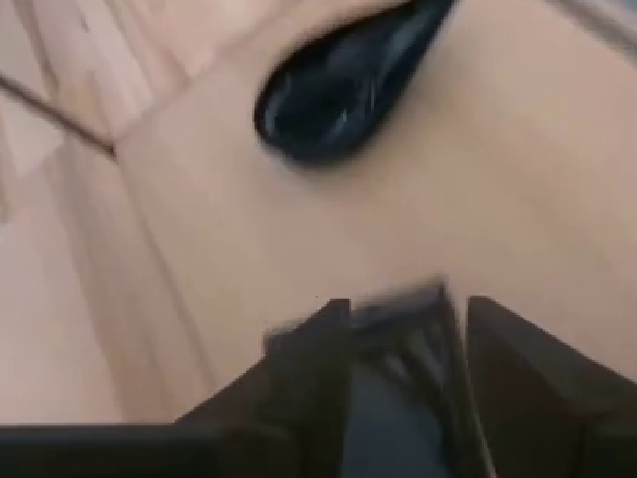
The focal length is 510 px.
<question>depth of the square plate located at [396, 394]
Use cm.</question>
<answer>15.1 cm</answer>
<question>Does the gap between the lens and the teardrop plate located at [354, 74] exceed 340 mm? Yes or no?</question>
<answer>no</answer>
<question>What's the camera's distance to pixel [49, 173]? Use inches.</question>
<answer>14.1 in</answer>
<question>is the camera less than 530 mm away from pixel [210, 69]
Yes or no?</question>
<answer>yes</answer>
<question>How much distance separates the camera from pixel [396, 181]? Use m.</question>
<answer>0.193 m</answer>
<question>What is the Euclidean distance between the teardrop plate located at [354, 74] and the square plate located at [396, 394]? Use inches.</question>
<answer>4.8 in</answer>
